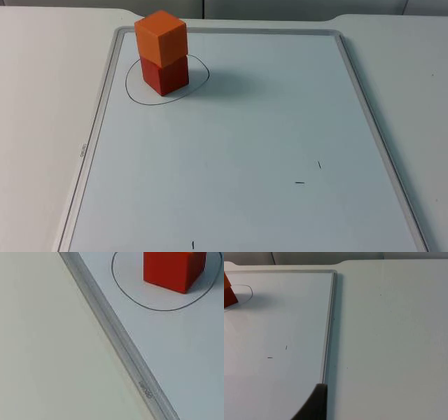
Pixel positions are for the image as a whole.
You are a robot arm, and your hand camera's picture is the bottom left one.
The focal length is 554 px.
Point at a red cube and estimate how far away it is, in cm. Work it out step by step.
Position in the image: (173, 265)
Edges: (143, 261), (204, 261)
Size in the image = 204 - 143 = 61 px
Physical size ≈ 6.4 cm
Depth = focal length · physical size / size in the image = 554 · 6.4 / 61 = 58.1 cm
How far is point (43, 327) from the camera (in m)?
0.569
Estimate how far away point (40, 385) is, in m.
0.515
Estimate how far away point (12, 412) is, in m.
0.496
